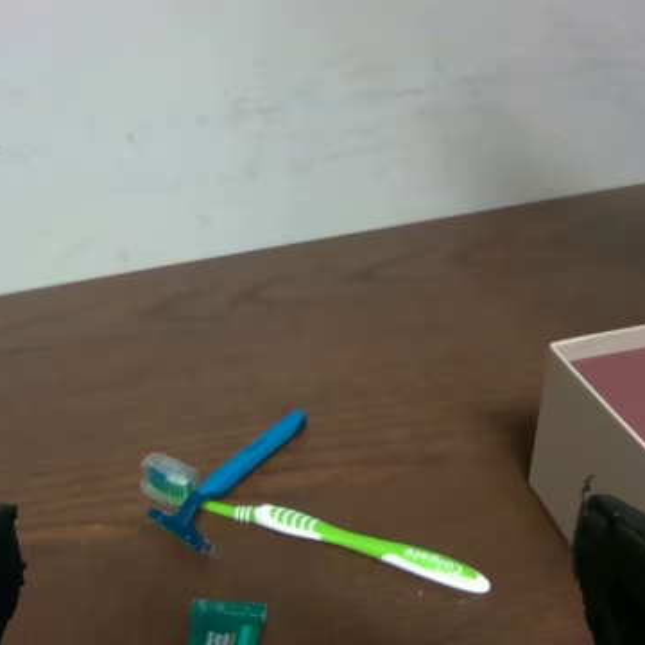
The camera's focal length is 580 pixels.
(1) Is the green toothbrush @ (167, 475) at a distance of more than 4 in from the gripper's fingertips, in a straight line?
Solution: yes
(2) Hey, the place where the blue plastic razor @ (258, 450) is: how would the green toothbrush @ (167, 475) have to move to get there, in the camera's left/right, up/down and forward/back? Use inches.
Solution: right by 1.9, up by 0.3 and forward by 1.1
